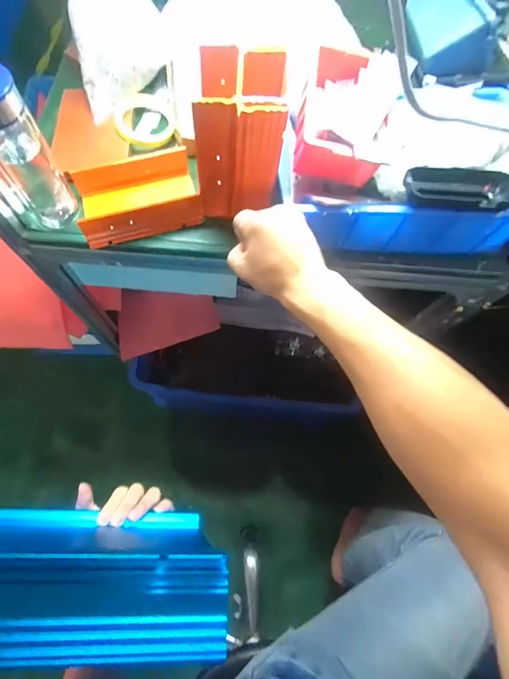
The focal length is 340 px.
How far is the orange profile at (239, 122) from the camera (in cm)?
41.6
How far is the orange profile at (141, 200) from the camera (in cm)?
48.8
